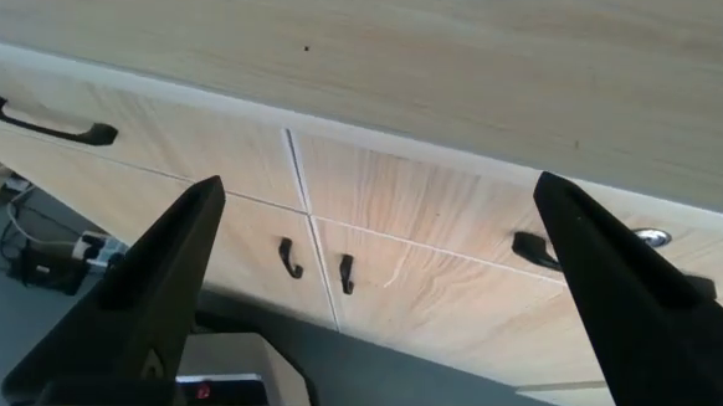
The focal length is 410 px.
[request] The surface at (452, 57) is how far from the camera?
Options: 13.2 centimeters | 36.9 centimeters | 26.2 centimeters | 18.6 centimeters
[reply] 26.2 centimeters
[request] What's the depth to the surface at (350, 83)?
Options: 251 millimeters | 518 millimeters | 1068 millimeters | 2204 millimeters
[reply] 251 millimeters
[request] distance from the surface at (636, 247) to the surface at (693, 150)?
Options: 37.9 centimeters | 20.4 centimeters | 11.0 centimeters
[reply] 20.4 centimeters
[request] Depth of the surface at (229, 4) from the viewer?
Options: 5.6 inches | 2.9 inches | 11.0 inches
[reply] 11.0 inches
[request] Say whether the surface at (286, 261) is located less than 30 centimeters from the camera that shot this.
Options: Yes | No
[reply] No
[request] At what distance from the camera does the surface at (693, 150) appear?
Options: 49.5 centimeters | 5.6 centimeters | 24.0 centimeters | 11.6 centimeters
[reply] 24.0 centimeters
